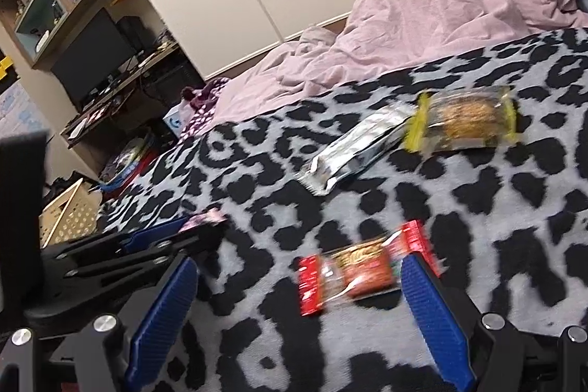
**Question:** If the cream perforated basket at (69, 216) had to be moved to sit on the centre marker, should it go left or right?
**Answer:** right

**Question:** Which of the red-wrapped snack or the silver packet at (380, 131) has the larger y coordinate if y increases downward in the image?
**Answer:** the red-wrapped snack

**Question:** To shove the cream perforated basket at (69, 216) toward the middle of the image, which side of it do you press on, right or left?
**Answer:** left

